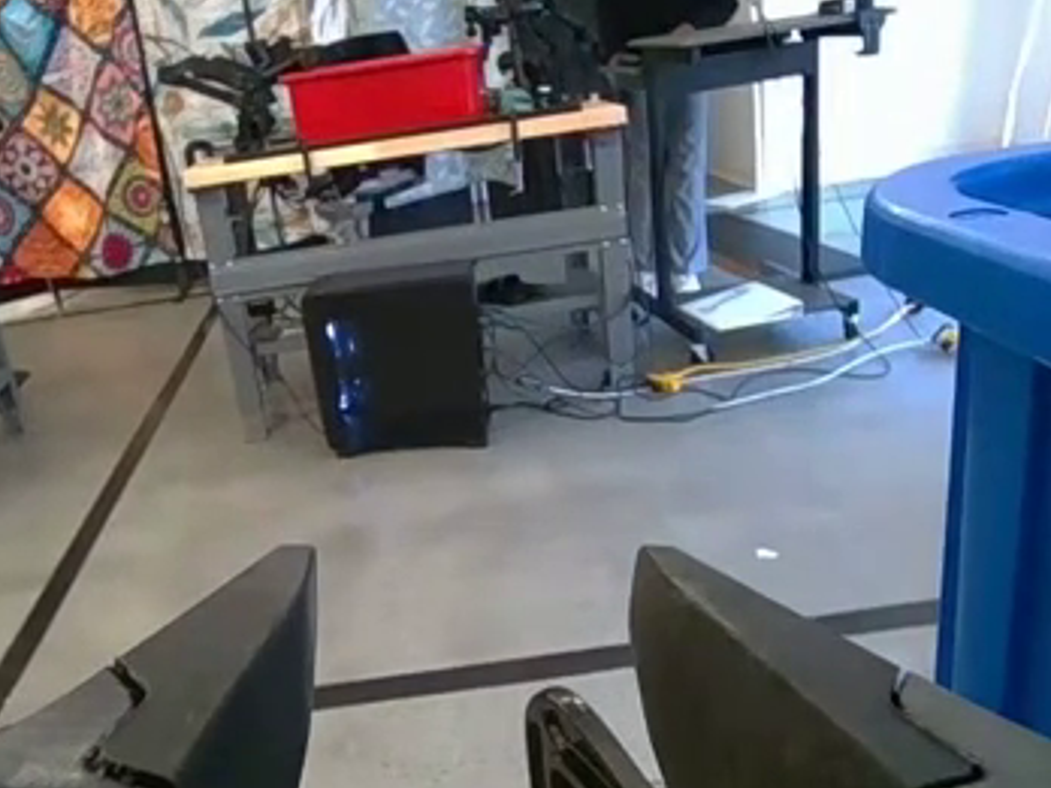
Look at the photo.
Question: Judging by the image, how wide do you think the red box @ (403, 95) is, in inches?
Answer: 7.8in.

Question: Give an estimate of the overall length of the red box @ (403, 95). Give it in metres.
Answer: 0.519m.

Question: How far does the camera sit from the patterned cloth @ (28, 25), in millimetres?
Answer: 4643mm.

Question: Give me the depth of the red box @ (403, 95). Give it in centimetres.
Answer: 265.8cm.

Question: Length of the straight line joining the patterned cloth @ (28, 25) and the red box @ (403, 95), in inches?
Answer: 111.9in.

